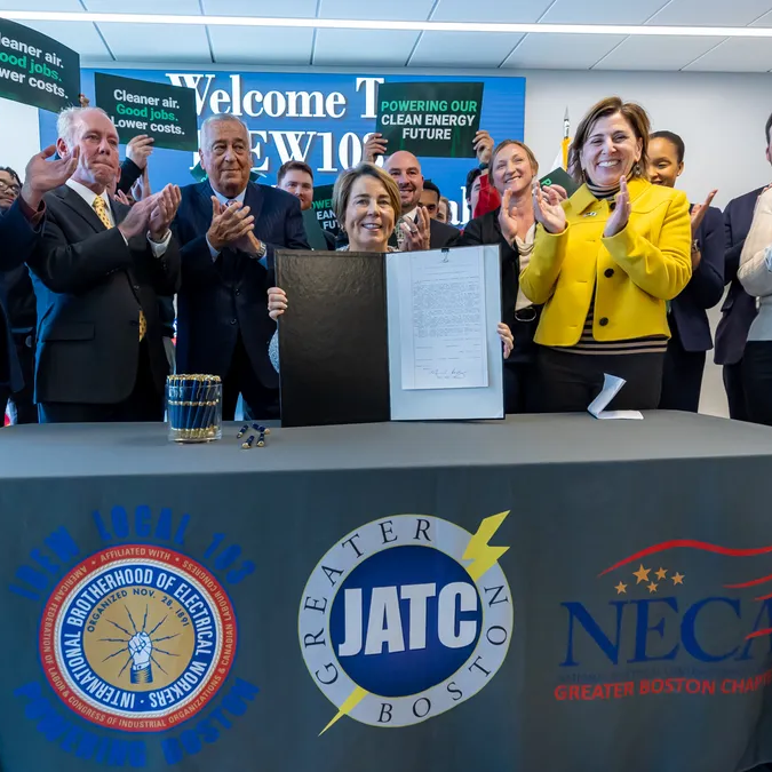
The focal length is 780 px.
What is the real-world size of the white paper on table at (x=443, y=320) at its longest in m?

0.29

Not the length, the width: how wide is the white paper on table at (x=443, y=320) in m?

0.18

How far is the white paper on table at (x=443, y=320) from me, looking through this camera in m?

1.65

